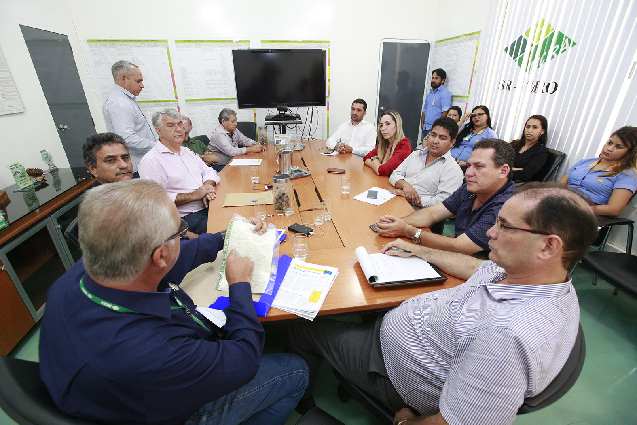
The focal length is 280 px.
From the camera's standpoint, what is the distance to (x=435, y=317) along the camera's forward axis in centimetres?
107

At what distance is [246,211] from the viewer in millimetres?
2061

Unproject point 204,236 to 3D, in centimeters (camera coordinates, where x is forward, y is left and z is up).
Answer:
(143, 58, -12)

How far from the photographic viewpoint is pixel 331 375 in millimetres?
1753

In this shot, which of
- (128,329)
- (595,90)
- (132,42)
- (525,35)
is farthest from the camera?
(132,42)

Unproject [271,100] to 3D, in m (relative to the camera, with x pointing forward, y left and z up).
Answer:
(4.76, 0.79, 1.89)

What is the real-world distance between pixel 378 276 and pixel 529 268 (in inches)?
22.7

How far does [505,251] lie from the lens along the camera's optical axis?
957 mm

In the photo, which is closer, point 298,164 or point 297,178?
point 297,178

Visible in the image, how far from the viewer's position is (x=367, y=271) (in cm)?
129

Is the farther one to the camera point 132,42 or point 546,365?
point 132,42

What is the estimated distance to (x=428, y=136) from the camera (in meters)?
2.56

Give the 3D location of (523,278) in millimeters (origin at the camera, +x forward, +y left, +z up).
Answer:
(948, -693, -224)

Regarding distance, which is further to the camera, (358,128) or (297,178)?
(358,128)

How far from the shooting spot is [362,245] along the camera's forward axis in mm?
1634

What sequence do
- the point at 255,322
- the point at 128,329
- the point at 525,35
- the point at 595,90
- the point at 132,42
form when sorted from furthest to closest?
the point at 132,42 > the point at 525,35 > the point at 595,90 > the point at 255,322 > the point at 128,329

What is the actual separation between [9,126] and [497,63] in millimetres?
5853

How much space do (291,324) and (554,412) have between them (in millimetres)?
1515

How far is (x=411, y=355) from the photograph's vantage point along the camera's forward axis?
1080mm

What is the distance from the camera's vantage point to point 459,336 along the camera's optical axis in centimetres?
92

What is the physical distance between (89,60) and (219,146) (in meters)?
2.62

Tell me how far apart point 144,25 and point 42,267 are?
3960 mm

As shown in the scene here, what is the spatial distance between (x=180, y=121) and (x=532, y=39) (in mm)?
4174
